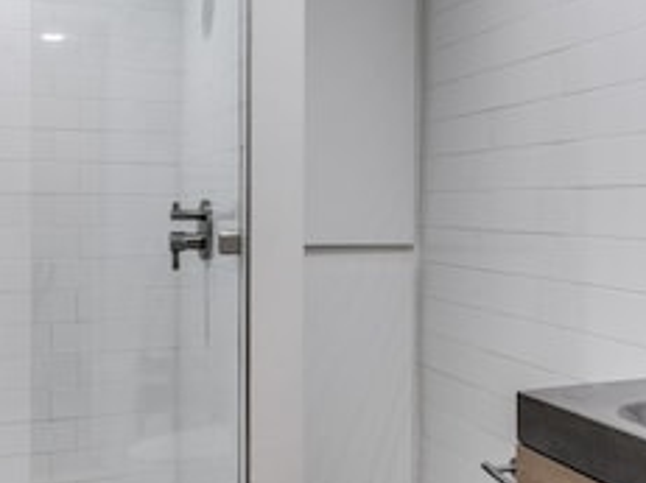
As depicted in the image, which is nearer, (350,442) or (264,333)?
(264,333)

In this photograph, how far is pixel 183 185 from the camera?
2380 millimetres

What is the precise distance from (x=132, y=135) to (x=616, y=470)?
1775 mm

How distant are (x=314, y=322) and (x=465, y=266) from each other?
501 mm

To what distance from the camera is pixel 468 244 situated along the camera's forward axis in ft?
7.85

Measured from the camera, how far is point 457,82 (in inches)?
96.9

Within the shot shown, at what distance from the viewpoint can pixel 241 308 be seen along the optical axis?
2214 millimetres

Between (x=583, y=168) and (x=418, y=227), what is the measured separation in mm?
893

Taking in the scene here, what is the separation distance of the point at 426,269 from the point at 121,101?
100 cm

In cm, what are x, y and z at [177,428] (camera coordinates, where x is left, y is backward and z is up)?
(38, -245, -50)

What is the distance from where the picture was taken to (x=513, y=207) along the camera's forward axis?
2.16m

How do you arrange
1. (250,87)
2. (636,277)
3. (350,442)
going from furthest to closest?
(350,442) → (250,87) → (636,277)

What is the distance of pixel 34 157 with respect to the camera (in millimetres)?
2434

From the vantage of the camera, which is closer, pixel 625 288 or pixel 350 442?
pixel 625 288

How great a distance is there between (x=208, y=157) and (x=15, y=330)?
731 millimetres

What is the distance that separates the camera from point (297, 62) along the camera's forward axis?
2189 millimetres

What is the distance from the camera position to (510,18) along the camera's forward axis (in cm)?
216

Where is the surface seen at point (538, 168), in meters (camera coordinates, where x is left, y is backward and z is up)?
(-0.51, -2.04, 0.17)

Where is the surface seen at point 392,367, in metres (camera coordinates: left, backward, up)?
(-0.22, -2.70, -0.38)

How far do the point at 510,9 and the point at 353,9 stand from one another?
618mm

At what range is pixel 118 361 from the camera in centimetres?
244

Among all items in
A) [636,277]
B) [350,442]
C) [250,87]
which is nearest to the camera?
[636,277]

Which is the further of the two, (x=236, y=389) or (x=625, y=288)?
(x=236, y=389)
